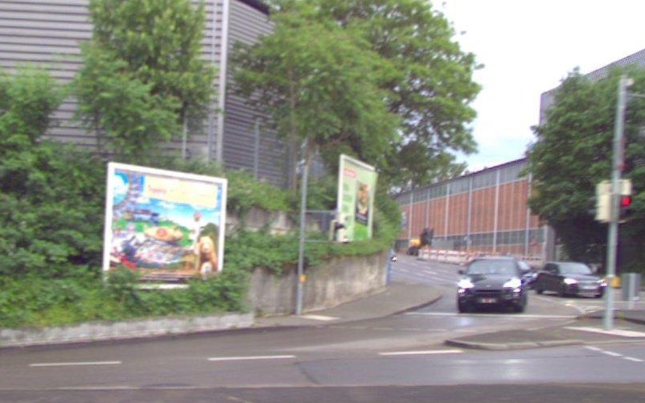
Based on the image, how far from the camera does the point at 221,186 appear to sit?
20.9m

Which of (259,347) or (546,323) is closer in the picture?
(259,347)

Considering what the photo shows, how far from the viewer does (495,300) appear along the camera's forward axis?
25.0 m

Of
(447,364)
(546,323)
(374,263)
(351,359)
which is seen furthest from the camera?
(374,263)

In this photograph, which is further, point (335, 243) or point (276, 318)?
point (335, 243)

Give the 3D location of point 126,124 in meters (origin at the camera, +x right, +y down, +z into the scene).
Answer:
(-5.18, -2.00, 20.93)

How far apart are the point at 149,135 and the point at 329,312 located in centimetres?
874

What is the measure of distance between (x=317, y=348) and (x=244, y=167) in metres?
10.1

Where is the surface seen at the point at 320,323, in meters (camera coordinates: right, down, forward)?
(-0.09, 3.46, 23.37)

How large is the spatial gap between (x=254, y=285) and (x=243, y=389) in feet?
39.3

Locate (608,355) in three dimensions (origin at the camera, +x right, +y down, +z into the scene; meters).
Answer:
(4.88, 2.62, 14.50)

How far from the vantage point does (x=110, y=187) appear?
59.1ft

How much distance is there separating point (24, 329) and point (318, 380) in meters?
7.50

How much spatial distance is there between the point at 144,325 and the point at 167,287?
1.88m

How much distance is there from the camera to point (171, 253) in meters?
19.5

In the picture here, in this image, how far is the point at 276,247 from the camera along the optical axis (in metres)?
23.8

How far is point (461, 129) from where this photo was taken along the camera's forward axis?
40.5 metres

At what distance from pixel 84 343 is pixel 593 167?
54.6m

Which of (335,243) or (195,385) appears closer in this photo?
(195,385)

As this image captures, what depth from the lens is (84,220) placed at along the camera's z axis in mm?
18720

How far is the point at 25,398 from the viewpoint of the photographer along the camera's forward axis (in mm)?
8586

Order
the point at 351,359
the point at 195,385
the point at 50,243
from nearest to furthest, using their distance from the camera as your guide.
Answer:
the point at 195,385 < the point at 351,359 < the point at 50,243

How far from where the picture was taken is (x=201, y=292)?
1980cm
